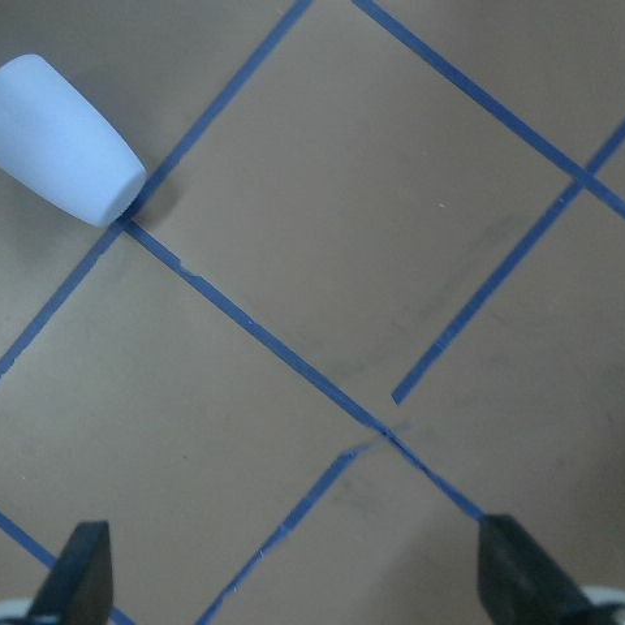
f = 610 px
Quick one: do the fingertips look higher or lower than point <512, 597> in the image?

In the image, the fingertips appear higher than point <512, 597>.

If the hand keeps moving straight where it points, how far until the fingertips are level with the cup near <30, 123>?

The remaining forward travel before the fingers are even with the cup near <30, 123> is 9.6 inches.

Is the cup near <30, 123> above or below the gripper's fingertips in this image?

In the image, the cup near <30, 123> is above the gripper's fingertips.

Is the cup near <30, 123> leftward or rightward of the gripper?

To center on the cup near <30, 123>, the arm must translate left.

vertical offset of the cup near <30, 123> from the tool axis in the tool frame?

The TCP, moving up or down in the gripper frame to center on the cup near <30, 123>, needs to go 6.1 inches up.

